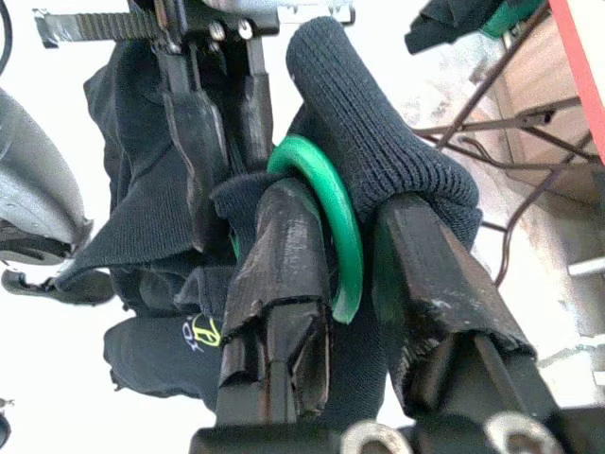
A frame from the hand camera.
[request] how far away is the spot at pixel [258, 122] from the spot at pixel [433, 162]
Measure in cm. Return JSON.
[reply] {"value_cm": 9.3}
[request] How far does the spot at pixel [503, 62] lie from the point of view of this shot in cm? Return JSON.
[reply] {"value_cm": 82.2}
[request] what is distance of the spot at pixel [433, 162] to the camera
Measure in cm. Return JSON.
[reply] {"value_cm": 7.3}
[request] What is the distance between the camera and the spot at pixel [27, 161] in cm? Return JSON.
[reply] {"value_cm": 29.5}
[request] Estimate depth: the spot at pixel [258, 122]. Measure in cm. Return JSON.
[reply] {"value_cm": 15.1}
[request] Find the depth of the spot at pixel [404, 233]. Measure in cm. Return JSON.
[reply] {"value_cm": 6.5}
[request] What is the distance between the camera and the spot at pixel [226, 67] in cm? Return JSON.
[reply] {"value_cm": 14.7}
